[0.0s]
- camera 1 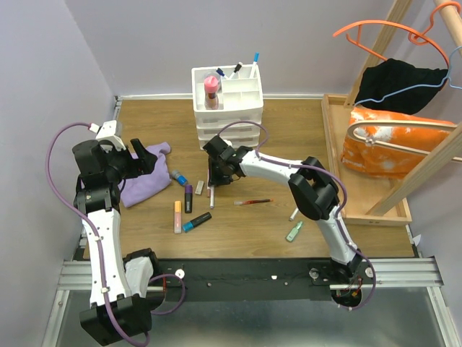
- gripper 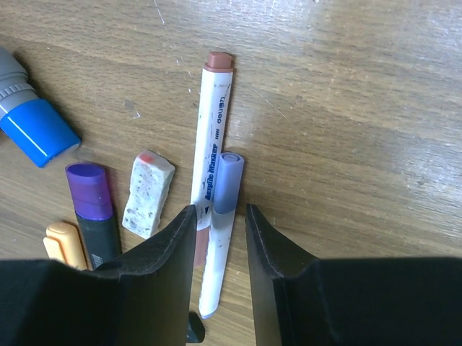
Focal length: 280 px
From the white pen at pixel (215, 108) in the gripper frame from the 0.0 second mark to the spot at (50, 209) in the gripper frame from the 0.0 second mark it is 17.2 cm.
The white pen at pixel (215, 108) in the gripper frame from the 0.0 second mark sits 12.6 cm from the camera.
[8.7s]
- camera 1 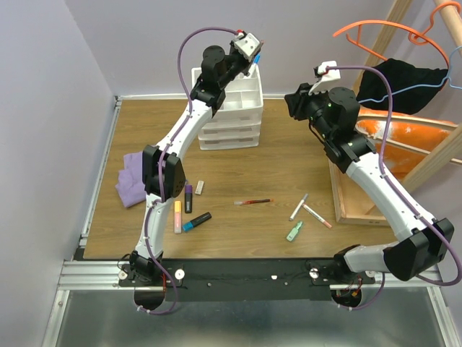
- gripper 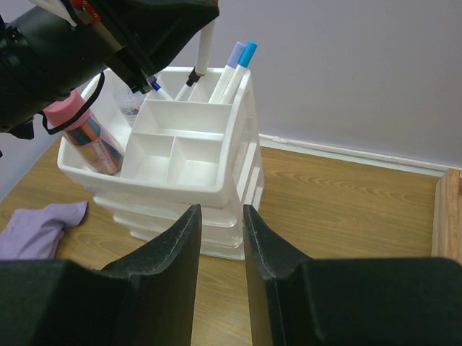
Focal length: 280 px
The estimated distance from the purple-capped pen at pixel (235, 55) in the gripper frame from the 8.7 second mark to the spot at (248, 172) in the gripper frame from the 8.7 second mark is 16.2 cm.
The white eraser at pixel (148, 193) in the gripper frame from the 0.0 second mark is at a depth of 15.7 cm.
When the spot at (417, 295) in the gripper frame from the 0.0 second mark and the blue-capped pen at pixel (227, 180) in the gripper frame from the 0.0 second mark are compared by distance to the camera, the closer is the spot at (417, 295) in the gripper frame from the 0.0 second mark.
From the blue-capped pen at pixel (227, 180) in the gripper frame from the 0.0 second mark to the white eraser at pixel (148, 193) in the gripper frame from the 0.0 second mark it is 4.8 cm.
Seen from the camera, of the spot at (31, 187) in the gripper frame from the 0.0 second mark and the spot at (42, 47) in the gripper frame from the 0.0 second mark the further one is the spot at (31, 187) in the gripper frame from the 0.0 second mark.
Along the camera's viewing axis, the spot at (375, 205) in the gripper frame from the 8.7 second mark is 51.4 cm out.
